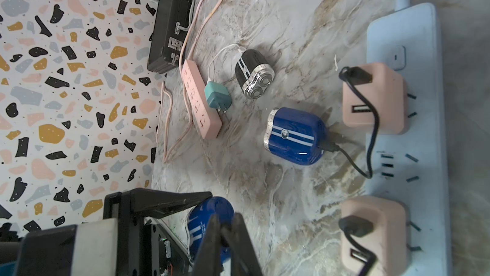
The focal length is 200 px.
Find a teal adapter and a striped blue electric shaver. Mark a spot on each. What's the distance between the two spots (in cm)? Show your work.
Teal adapter: pixel (219, 100), depth ~ 36.9 cm
Striped blue electric shaver: pixel (296, 132), depth ~ 21.9 cm
Difference across the image ~ 9.4 cm
Depth difference = 36.9 - 21.9 = 15.0 cm
Total distance = sqrt(difference across the image**2 + depth difference**2) = sqrt(9.4**2 + 15.0**2) = 17.7 cm
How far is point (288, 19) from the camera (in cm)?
30.1
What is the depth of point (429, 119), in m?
0.14
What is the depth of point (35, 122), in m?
0.61
